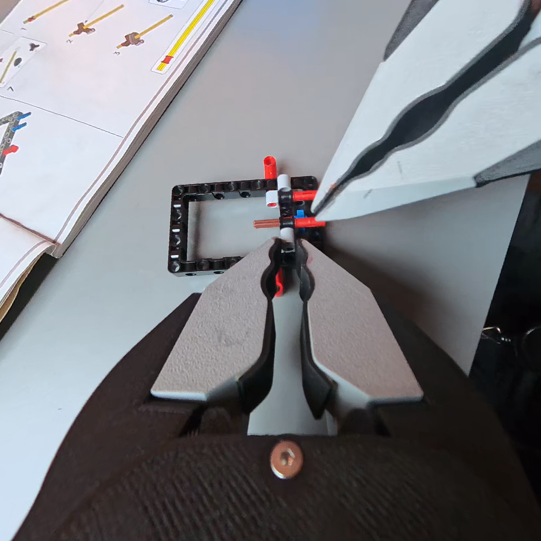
In the real scene, the spot at 228,194 and the spot at 110,341 are separated by 0.11 m, point to point.
By my estimate, the spot at 151,416 is 0.06 m from the camera.
The camera is separated from the spot at 110,341 by 0.17 m.
The range from the camera to the spot at 308,121 is 0.19 m.
Of the spot at 215,448 and the spot at 222,13, the one with the larger depth is the spot at 222,13.
The camera is separated from the spot at 148,286 by 0.17 m.
The spot at 228,194 is at a depth of 0.17 m.
